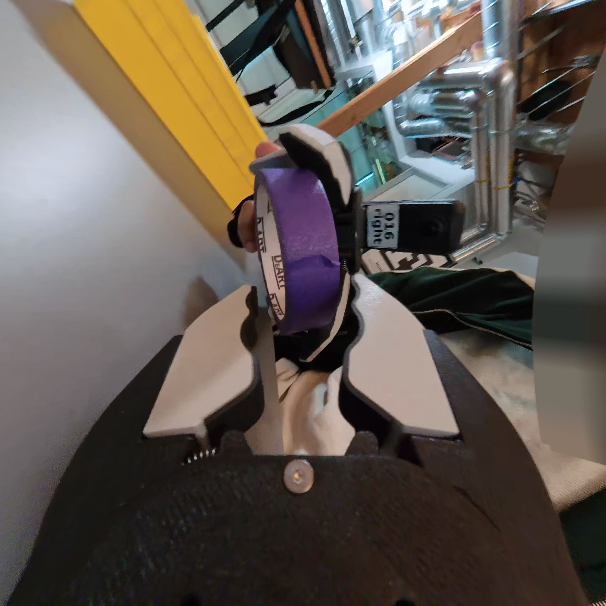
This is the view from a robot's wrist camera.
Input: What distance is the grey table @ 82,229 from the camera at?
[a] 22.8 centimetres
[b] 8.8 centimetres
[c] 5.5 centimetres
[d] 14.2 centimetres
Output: [d] 14.2 centimetres
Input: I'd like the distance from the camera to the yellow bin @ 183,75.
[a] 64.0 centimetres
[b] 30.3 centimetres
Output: [b] 30.3 centimetres
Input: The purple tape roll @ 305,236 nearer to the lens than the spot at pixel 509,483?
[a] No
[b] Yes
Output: [a] No
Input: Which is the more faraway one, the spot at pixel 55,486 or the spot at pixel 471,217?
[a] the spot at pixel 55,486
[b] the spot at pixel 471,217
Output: [b] the spot at pixel 471,217
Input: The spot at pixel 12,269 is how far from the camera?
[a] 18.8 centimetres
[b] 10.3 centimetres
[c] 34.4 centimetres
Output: [b] 10.3 centimetres
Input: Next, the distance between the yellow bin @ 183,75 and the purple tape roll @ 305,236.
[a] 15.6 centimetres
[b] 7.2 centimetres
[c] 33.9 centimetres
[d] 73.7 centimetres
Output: [c] 33.9 centimetres
